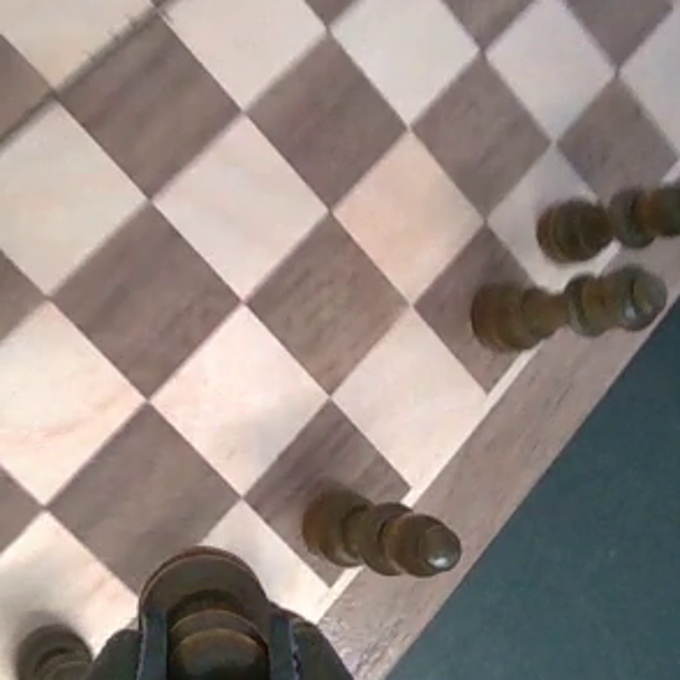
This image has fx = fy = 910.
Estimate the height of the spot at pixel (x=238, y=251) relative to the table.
around 1.0 in
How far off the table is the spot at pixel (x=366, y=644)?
around 1.0 in
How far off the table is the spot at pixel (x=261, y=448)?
around 1.0 in
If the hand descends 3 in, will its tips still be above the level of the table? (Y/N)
Y
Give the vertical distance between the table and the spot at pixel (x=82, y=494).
around 1.0 in
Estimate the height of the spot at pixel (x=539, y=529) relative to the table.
around 0.0 in
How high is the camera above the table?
around 8.3 in
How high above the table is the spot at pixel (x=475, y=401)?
around 1.0 in
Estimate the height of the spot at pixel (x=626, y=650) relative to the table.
around 0.0 in
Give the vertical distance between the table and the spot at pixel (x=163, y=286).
around 1.0 in
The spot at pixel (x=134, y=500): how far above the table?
around 1.0 in
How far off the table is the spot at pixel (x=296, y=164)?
around 1.0 in
